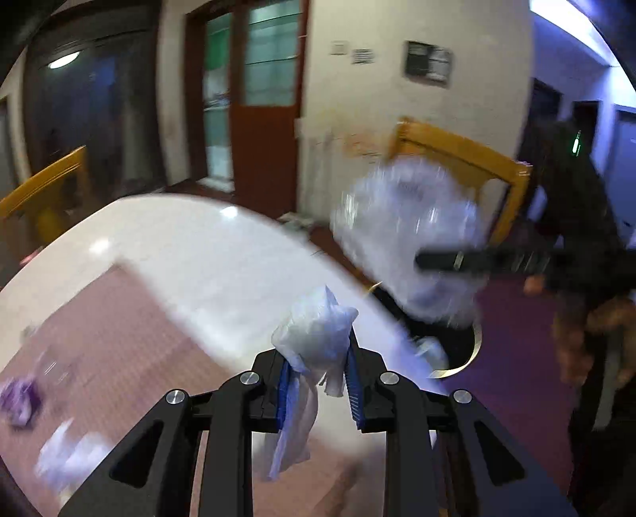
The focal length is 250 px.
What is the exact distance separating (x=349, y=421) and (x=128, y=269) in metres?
0.37

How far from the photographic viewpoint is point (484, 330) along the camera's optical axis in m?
1.18

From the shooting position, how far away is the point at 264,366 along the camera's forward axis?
88mm

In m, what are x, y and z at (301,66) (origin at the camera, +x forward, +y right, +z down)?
(1.197, -0.102, -1.333)

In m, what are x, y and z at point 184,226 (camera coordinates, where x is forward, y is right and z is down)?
(0.398, -0.242, -0.079)

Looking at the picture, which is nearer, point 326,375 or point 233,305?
point 326,375

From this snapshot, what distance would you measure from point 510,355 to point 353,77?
1868mm

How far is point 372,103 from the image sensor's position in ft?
3.81

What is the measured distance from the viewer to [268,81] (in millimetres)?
1542

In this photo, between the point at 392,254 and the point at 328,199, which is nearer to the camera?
the point at 392,254

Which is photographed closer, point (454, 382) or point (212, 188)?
point (454, 382)

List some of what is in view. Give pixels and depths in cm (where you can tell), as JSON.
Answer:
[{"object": "chair", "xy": [457, 155], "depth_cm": 52.2}, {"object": "small pouch", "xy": [18, 400]}, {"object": "striped cloth", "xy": [111, 330], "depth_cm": 21.7}, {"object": "tabletop", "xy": [207, 255], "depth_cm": 34.0}]

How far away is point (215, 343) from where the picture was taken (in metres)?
0.23

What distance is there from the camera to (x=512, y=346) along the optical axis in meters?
1.07

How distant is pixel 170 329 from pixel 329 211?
1.64 meters

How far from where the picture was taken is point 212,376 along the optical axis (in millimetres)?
203

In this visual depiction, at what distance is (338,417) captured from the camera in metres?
0.19

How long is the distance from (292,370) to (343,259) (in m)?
1.48
